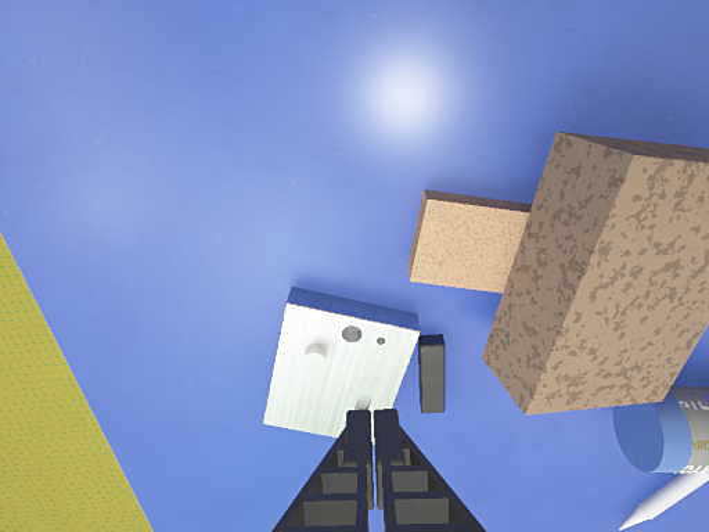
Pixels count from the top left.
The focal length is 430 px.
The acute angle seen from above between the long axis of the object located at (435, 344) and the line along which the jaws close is 88 degrees.
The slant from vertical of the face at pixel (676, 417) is 30 degrees.
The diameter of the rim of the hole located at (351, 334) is 0.5 in.
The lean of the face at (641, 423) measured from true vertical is 0 degrees.
